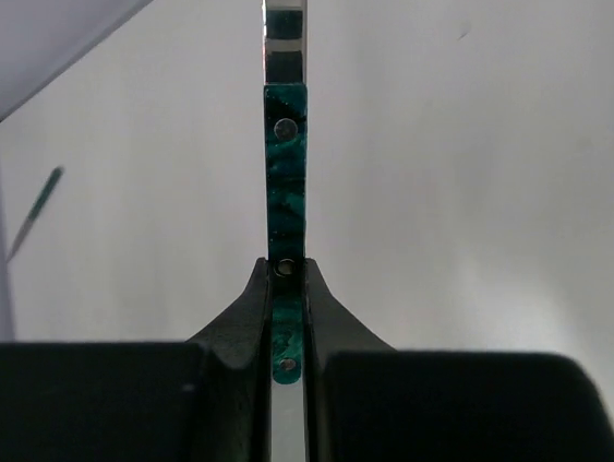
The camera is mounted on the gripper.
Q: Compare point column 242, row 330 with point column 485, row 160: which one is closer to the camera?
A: Point column 242, row 330.
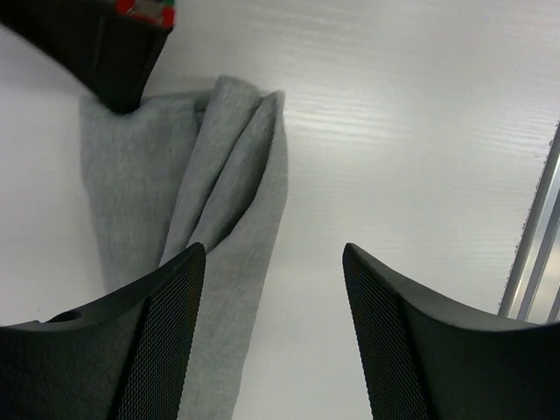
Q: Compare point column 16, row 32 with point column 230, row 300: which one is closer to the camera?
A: Point column 16, row 32.
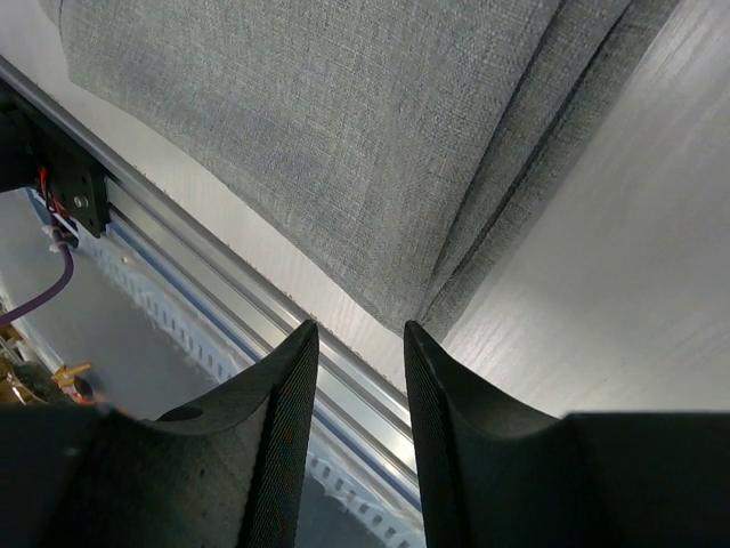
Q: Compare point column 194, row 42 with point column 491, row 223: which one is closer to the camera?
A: Point column 491, row 223.
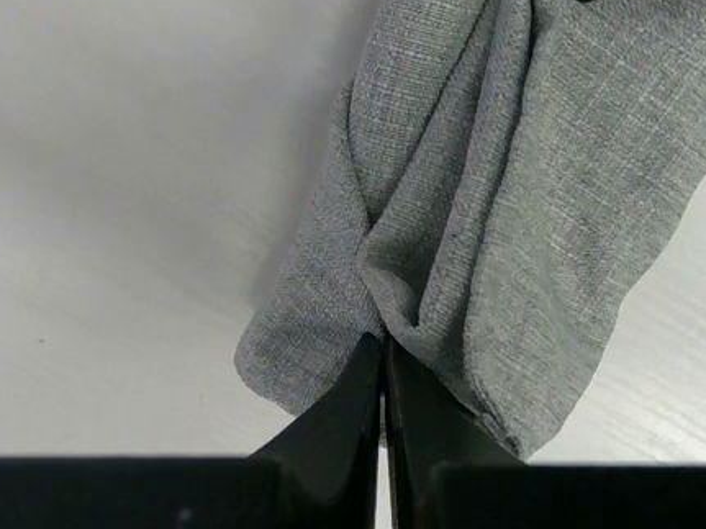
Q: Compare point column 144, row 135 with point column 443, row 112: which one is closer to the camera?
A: Point column 443, row 112.
